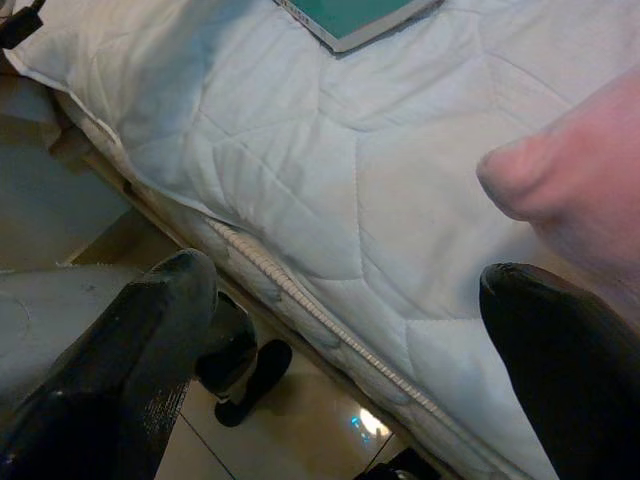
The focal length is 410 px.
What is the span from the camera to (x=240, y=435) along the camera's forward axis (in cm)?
84.6

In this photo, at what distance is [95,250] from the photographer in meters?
0.947

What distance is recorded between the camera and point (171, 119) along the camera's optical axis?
331mm

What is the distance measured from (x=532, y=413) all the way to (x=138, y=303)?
3.13 inches

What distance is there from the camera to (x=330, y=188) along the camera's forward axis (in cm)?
25.6

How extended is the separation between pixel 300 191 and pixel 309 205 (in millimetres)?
12

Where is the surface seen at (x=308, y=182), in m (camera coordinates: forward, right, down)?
(0.264, -0.006, -0.035)

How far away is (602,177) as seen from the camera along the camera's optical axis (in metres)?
0.112

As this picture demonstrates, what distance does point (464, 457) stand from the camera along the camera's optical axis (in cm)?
27.6

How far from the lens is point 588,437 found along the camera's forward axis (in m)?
0.065

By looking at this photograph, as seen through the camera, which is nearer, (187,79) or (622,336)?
(622,336)

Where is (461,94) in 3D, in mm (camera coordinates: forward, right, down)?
(248, 89, -88)

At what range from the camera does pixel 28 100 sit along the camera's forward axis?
1.733 ft

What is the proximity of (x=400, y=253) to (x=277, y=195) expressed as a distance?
9.4cm

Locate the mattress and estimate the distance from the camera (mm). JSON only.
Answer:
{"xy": [300, 300], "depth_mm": 301}

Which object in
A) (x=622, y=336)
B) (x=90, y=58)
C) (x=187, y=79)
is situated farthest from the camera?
(x=90, y=58)

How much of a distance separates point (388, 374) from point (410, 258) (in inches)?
3.43
